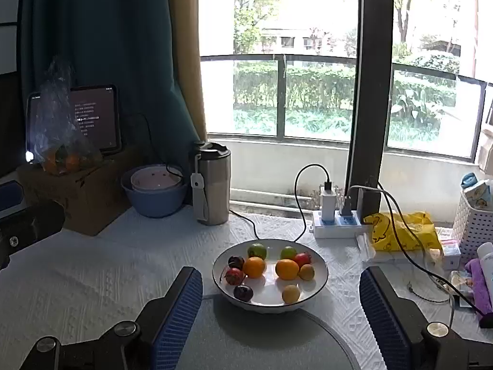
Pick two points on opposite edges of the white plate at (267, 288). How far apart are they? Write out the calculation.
Physical size ≈ 17.8 cm
Edges: (213, 276), (327, 276)
Apparent size = 327 − 213 = 114 px
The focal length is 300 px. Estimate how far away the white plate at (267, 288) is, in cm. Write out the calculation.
Depth = focal length × physical size ÷ apparent size = 300 × 17.8 ÷ 114 = 46.8 cm
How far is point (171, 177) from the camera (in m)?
0.67
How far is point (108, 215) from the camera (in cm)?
57.2
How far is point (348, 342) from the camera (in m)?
0.35
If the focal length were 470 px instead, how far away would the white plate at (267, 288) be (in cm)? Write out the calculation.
Depth = focal length × physical size ÷ apparent size = 470 × 17.8 ÷ 114 = 73.4 cm
